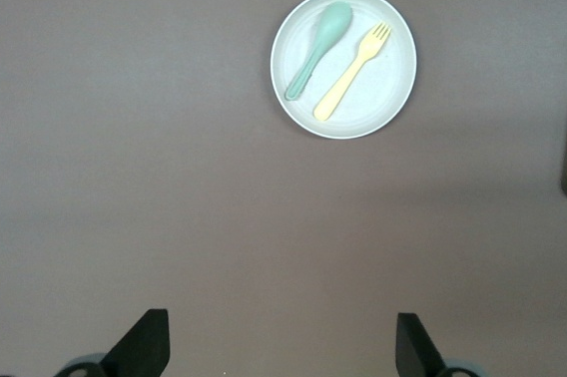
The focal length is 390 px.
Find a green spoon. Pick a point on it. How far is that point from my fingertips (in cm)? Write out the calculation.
Where the fingertips would meet: at (283, 334), depth ≈ 16.4 cm
Green spoon: at (336, 15), depth ≈ 51.9 cm
Forward = object depth - fingertip depth = 51.9 - 16.4 = 35.5 cm
Right of the fingertips ≈ 5.0 cm
Down from the fingertips ≈ -29.6 cm
Total distance = √(forward² + right² + down²) = √(35.5² + 5.0² + (-29.6)²) = 46.5 cm
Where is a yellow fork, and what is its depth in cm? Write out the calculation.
Location: (378, 34)
Opposite edges: (319, 120), (385, 24)
Span in pixels = √((385 - 319)² + (120 - 24)²) = 116 px
True span ≈ 15.9 cm
Depth = focal length × true span / span in pixels = 390 × 15.9 / 116 = 53.5 cm
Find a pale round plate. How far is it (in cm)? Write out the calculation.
Location: (378, 92)
Opposite edges: (271, 63), (415, 63)
Span in pixels = 415 - 271 = 144 px
True span ≈ 20.1 cm
Depth = focal length × true span / span in pixels = 390 × 20.1 / 144 = 54.4 cm
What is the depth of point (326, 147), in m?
0.577
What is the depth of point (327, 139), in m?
0.575
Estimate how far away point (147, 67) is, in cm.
55.9
